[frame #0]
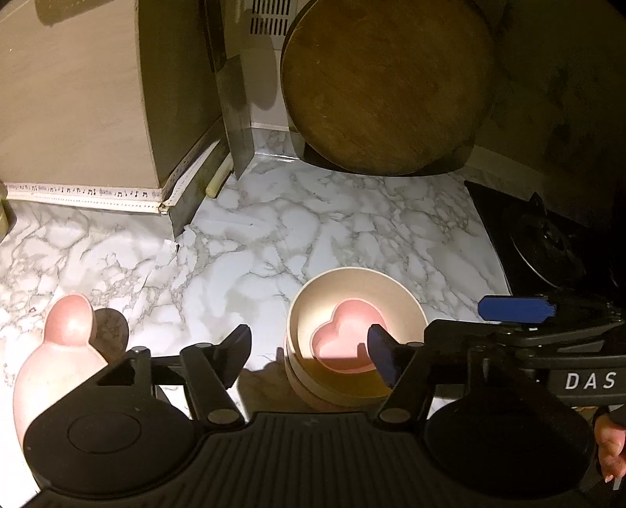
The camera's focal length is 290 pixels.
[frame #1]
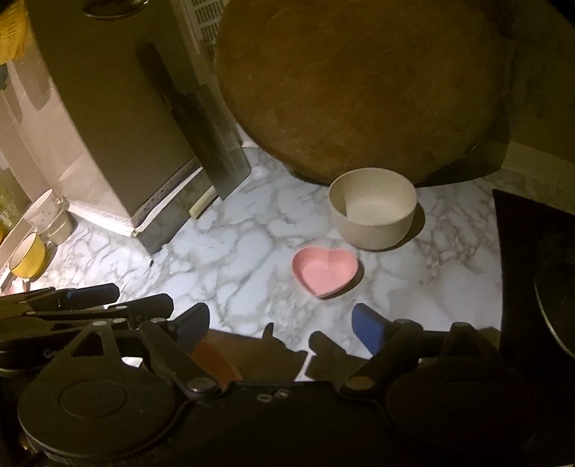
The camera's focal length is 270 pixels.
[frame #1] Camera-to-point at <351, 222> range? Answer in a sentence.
That's 28.4 centimeters.
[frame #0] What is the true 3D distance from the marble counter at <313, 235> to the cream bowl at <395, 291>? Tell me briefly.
Approximately 18.0 centimeters.
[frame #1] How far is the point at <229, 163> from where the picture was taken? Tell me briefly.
45.3 centimeters.
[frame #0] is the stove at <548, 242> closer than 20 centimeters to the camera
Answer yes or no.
No
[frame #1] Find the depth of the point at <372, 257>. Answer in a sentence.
It's 31.5 centimeters away.
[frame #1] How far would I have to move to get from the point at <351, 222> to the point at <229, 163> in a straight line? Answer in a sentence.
It's about 26.7 centimeters.
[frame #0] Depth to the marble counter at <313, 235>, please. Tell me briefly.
About 39.4 centimeters from the camera.
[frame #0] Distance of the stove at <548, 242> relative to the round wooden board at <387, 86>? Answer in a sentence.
I get 40.2 centimeters.
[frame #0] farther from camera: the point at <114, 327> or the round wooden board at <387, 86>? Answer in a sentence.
It's the round wooden board at <387, 86>.
